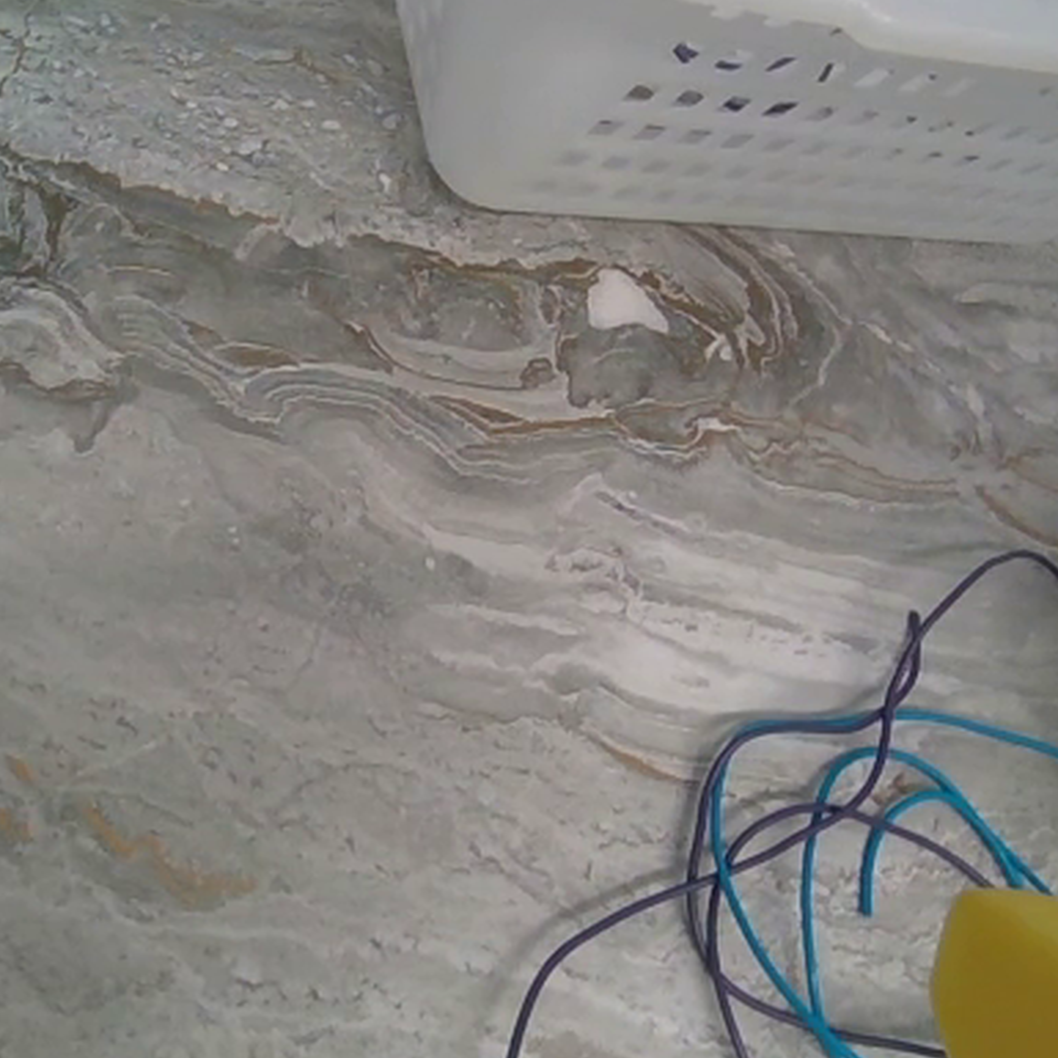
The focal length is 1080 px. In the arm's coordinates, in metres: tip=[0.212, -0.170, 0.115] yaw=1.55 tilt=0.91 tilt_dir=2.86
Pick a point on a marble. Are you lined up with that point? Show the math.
Marble: pixel (108, 531)
Spot straight below the gripper: (212, 989)
Error right in the image ≈ -0.026 m
Error up in the image ≈ 0.080 m
Image right, in the arm's axes = (cos(yaw), sin(yaw)) = (cos(1.55), sin(1.55)) = (0.021, 1.000)
Image up, in the arm's axes = (-sin(yaw), cos(yaw)) = (-1.000, 0.021)
Move = error right · image right + error up · image up = -0.026 · (0.021, 1.000) + 0.080 · (-1.000, 0.021) = (-0.081, -0.024) m
Goal = tip + move = (0.212, -0.170) + (-0.081, -0.024) = (0.131, -0.194) m
Distance to move = √((-0.081)² + (-0.024)²) = 0.084 m
Lined up (within 0.02 m)? 0.084 ≥ 0.02, so no
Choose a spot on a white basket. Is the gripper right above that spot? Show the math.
White basket: pixel (627, 56)
Spot straight below the gripper: (212, 989)
Error right in the image ≈ 0.051 m
Error up in the image ≈ 0.148 m
Image right, in the arm's axes = (cos(yaw), sin(yaw)) = (cos(1.55), sin(1.55)) = (0.021, 1.000)
Image up, in the arm's axes = (-sin(yaw), cos(yaw)) = (-1.000, 0.021)
Move = error right · image right + error up · image up = 0.051 · (0.021, 1.000) + 0.148 · (-1.000, 0.021) = (-0.147, 0.054) m
Goal = tip + move = (0.212, -0.170) + (-0.147, 0.054) = (0.065, -0.116) m
Distance to move = √((-0.147)² + 0.054²) = 0.157 m
Lined up (within 0.02 m)? 0.157 ≥ 0.02, so no
